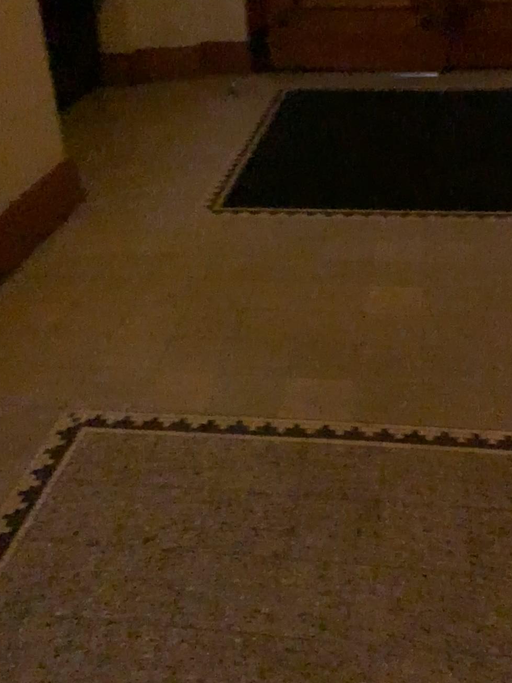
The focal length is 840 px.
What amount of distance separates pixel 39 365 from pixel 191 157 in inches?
75.8

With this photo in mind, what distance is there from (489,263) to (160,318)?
121 centimetres

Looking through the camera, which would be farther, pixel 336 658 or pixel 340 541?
pixel 340 541

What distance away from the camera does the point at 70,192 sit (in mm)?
3670

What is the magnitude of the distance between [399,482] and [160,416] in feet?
2.29

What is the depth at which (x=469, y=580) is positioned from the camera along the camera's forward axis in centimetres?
177

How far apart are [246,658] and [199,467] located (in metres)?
0.59

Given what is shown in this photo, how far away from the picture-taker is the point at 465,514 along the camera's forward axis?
1937 mm

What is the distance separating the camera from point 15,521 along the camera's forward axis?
2017 millimetres

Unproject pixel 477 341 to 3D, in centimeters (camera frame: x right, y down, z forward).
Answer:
(69, 0, 257)

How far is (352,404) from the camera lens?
2.34 m

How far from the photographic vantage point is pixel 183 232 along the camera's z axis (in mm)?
3431

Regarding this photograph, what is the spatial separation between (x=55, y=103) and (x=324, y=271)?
2.51m

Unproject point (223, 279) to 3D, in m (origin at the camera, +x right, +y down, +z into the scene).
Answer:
(-0.12, -0.23, 3.05)

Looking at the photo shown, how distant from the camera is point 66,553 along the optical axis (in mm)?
1921

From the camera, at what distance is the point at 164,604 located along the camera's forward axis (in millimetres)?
1780

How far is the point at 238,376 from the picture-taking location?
2499mm

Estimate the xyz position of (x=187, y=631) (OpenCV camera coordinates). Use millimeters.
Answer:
(-133, 571, 1715)

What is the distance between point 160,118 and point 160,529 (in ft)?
11.1
